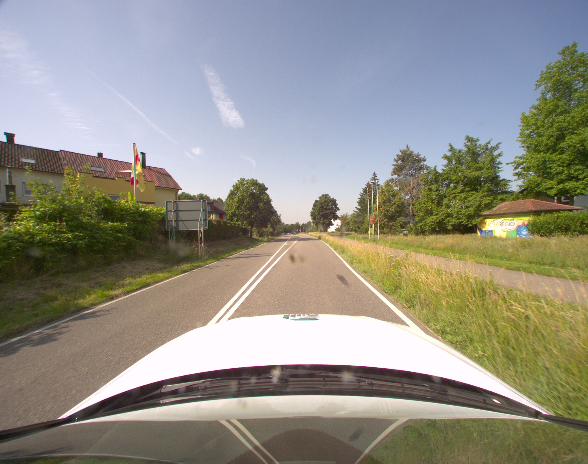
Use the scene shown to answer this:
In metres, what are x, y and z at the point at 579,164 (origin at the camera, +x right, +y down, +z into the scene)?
(25.62, -5.98, 20.02)

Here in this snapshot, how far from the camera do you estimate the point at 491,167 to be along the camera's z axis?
2345cm

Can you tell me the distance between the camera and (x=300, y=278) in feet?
23.3

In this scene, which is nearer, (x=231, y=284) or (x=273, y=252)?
(x=231, y=284)

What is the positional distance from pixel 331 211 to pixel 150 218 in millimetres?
41621

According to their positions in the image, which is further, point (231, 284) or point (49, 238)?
point (49, 238)

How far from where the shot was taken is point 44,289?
5.87 m

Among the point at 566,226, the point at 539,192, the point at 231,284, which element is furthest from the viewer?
the point at 539,192

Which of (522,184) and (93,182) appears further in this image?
(522,184)

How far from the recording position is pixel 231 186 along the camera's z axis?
37.7 meters

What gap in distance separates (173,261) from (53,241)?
5.09 m

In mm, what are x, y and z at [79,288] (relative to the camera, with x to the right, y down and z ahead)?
(-6430, 1684, 6456)

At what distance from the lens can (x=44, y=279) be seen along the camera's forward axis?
6.37m

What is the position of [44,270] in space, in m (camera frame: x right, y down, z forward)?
(-7.72, 1.18, 6.69)

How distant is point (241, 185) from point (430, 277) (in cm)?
3456

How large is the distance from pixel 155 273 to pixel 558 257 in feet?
48.3

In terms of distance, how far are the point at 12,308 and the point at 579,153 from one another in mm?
36256

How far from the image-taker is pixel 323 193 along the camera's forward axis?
5380 cm

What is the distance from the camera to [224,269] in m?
9.65

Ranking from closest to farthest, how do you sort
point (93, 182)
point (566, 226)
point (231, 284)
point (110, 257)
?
point (231, 284) → point (110, 257) → point (566, 226) → point (93, 182)

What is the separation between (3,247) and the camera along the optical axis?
5.91 meters

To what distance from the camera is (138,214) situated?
1179 centimetres

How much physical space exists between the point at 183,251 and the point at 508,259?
51.1 feet
